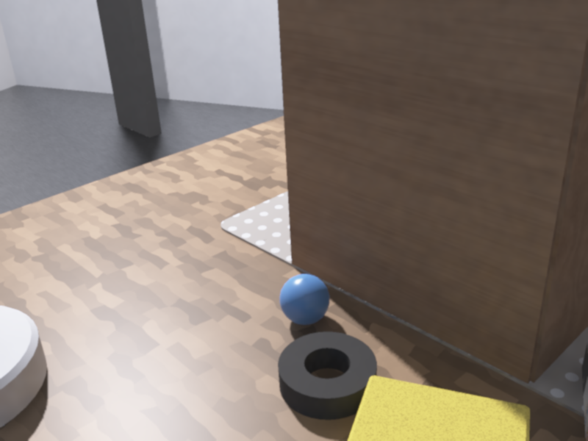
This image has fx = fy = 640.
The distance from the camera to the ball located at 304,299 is 49 cm.
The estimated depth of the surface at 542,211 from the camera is 38 cm.
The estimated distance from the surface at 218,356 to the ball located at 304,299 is 8 cm.
